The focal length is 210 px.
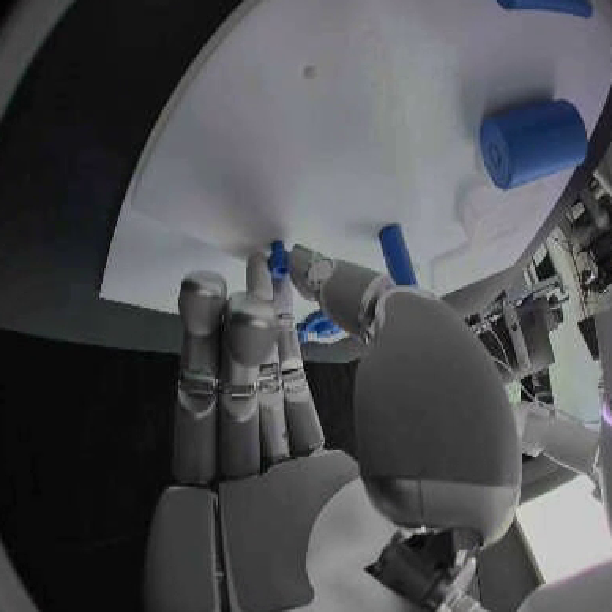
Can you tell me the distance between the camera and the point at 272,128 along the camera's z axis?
2.85 inches

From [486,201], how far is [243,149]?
0.570 feet

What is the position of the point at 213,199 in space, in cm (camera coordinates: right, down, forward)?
(-4.5, -4.1, 9.3)

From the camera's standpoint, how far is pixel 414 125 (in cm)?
8.0

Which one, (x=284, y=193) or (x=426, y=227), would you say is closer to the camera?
(x=284, y=193)

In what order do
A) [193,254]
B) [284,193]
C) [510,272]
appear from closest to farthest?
[284,193]
[193,254]
[510,272]

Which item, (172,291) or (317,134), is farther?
(172,291)

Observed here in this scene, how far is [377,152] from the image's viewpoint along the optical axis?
0.090 m

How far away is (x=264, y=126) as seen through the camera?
71 mm

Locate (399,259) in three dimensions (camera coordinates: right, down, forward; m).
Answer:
(0.058, -0.024, 0.123)

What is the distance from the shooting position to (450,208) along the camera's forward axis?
0.437 ft

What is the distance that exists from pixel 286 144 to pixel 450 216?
14.0cm

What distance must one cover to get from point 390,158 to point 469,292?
0.386 meters

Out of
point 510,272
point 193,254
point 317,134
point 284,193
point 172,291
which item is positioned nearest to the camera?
point 317,134

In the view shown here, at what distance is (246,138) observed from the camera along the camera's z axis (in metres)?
0.073

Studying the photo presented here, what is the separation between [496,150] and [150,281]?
22.5cm

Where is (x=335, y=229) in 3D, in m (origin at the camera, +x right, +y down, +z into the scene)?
(0.019, -0.040, 0.135)

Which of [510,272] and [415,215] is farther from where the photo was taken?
[510,272]

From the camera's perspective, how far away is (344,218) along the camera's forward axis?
12.8cm

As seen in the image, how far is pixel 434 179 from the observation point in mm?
108

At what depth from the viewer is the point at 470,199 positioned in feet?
0.402

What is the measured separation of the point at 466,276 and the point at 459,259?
0.298 ft

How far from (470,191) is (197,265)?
200 millimetres
